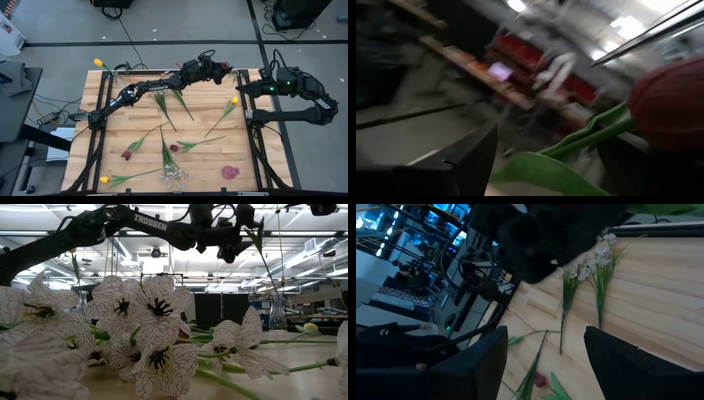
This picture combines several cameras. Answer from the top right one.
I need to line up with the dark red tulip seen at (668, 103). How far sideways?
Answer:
Roughly 3.6 centimetres to the right.
